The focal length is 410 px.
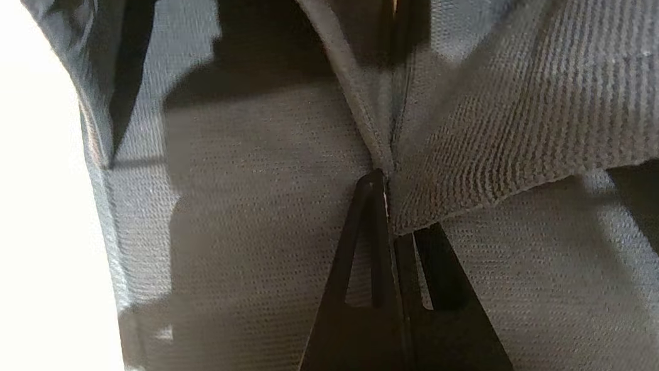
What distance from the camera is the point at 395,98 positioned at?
0.160 m

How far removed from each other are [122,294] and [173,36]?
10.9 centimetres

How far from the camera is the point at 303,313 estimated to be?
6.14 inches

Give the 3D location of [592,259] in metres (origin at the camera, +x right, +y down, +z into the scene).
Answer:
(0.102, 0.029, 0.151)

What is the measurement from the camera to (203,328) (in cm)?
15.9

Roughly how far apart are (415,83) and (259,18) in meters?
0.073

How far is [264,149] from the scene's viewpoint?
169mm

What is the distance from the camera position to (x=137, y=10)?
6.89 inches

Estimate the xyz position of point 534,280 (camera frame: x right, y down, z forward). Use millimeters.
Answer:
(79, 36, 150)

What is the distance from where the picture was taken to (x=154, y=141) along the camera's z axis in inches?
6.81

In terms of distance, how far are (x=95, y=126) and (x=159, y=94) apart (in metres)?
0.030

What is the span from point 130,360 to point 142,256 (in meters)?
0.042

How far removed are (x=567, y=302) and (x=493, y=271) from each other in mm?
29

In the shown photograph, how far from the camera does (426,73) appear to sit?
154 mm

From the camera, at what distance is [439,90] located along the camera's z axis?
0.152 metres

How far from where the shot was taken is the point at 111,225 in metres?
0.170

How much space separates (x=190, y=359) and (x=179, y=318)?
0.017 metres

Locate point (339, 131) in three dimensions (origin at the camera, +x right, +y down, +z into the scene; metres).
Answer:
(0.004, -0.022, 0.168)
